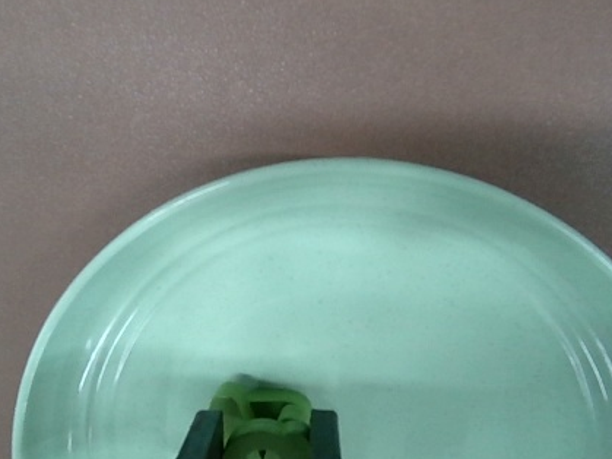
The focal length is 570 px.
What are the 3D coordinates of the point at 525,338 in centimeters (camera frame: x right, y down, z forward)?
(6.6, 3.3, 17.0)

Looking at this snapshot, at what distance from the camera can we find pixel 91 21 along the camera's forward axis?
16.7 centimetres

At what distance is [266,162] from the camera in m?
0.171

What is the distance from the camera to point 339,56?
0.538 feet

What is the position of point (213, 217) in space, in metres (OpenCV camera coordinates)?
(-0.026, -0.003, 0.159)

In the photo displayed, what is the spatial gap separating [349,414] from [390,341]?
0.028m

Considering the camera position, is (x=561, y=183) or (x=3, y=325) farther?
(x=3, y=325)

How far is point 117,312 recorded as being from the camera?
6.69 inches

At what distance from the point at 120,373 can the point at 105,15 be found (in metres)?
0.109

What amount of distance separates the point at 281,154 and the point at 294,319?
51 mm

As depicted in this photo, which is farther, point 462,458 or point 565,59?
point 462,458

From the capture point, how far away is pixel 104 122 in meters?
0.172

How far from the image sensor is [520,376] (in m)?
0.173

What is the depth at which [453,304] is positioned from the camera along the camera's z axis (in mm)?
170

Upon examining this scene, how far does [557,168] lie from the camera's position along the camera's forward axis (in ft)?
0.542

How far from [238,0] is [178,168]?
0.169 ft

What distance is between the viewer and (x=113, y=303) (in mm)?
167

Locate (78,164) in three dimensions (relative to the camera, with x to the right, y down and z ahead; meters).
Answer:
(-0.071, -0.020, 0.175)
